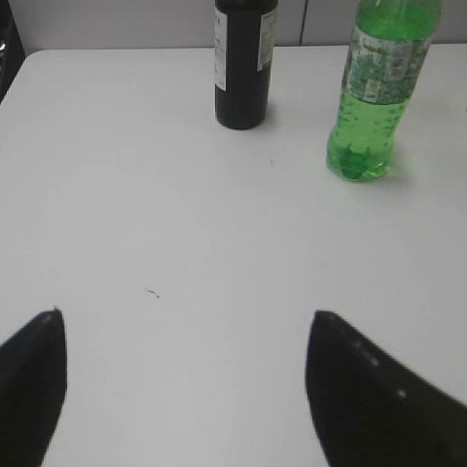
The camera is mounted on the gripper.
The camera sees the green bottle seen at (392, 33) at a depth of 34.8 cm.
The wine bottle seen at (245, 28) is located 38.8 cm from the end effector's fingertips.
In my own camera frame, to point at the green bottle seen at (392, 33) I have to go up.
The lateral offset of the green bottle seen at (392, 33) from the gripper fingertips is 15.3 cm to the right.
